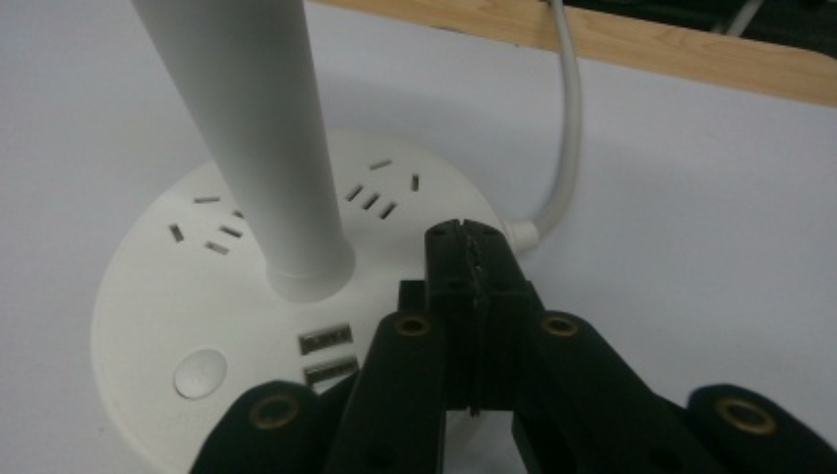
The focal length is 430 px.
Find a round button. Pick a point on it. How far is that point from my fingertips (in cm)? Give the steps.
Where the fingertips would meet: at (451, 261), depth ≈ 11.2 cm
Round button: at (202, 370), depth ≈ 10.4 cm
Ahead = object depth − fingertip depth = 10.4 − 11.2 = -0.8 cm
Right of the fingertips ≈ -6.1 cm
Down from the fingertips ≈ 2.6 cm
Straight-line distance = √(ahead² + right² + down²) = √((-0.8)² + (-6.1)² + 2.6²) = 6.7 cm
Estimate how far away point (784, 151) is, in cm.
20.1
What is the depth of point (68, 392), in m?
0.13
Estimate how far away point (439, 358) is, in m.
0.07
